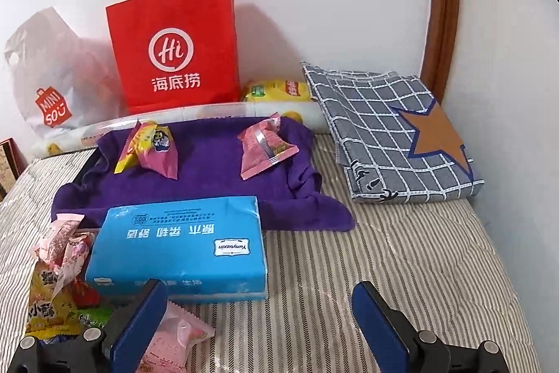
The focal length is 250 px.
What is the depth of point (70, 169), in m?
0.385
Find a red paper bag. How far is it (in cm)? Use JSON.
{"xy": [174, 45], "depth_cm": 34.9}
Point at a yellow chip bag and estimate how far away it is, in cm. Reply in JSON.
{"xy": [273, 90], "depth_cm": 46.2}
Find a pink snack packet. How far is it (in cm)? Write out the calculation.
Pixel: (264, 149)
Edges: (250, 126), (271, 166)
Span in the image = √((271 − 250)² + (166 − 126)²) = 45 px
Physical span ≈ 6.2 cm
Distance = focal length × physical span / span in the image = 250 × 6.2 / 45 = 34.4 cm
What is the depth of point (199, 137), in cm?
40.2
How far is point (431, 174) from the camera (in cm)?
32.0
